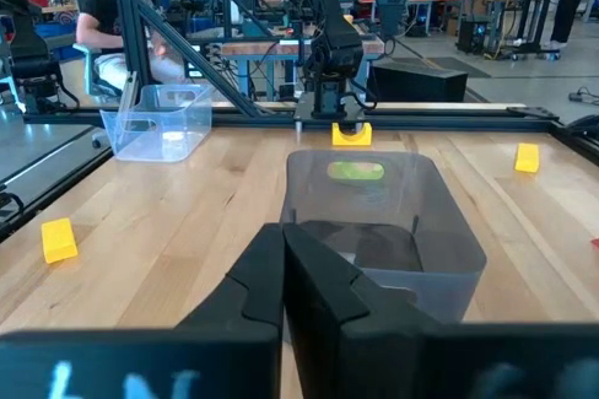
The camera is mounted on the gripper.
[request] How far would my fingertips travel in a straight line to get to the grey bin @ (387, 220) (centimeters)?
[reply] 34.6 cm
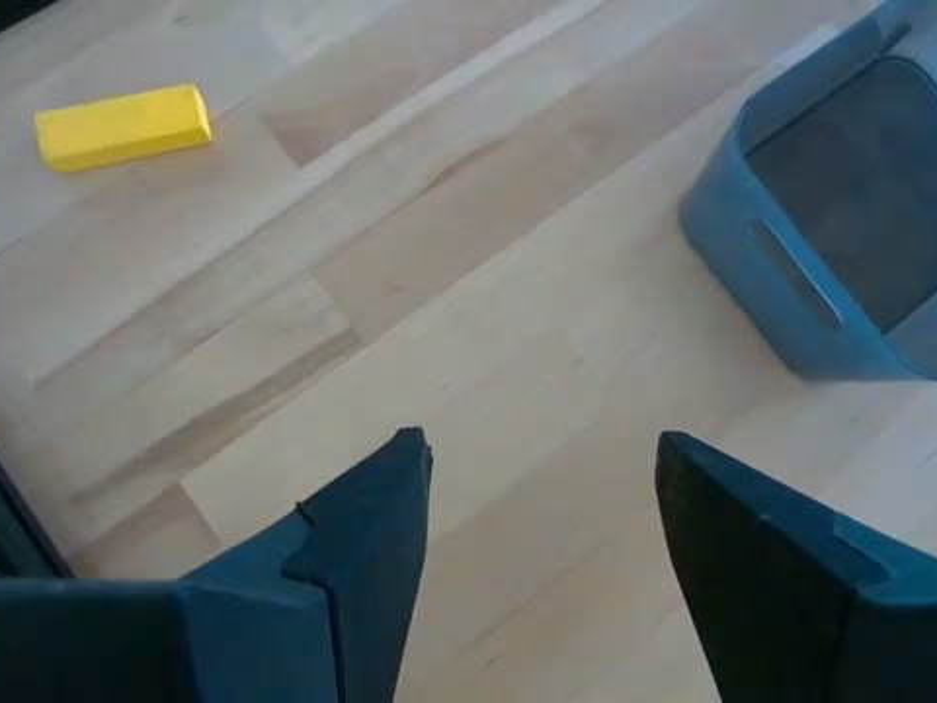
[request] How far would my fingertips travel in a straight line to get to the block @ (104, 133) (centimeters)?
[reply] 29.2 cm
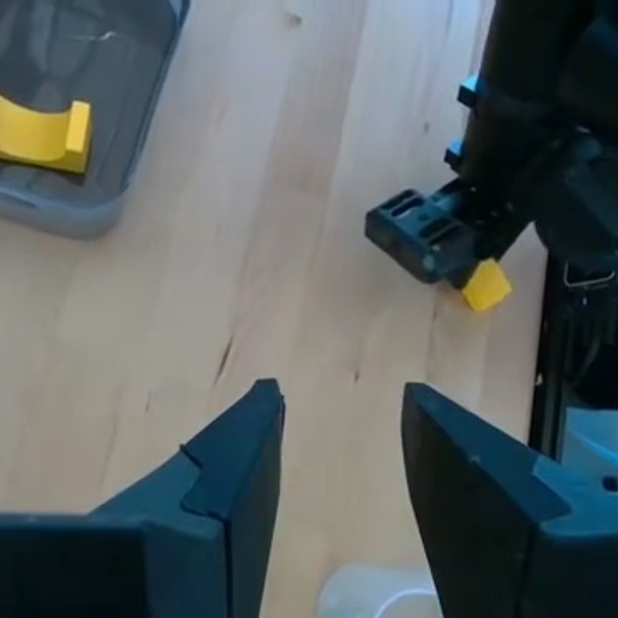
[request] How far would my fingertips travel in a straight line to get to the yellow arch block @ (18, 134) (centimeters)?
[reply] 29.2 cm
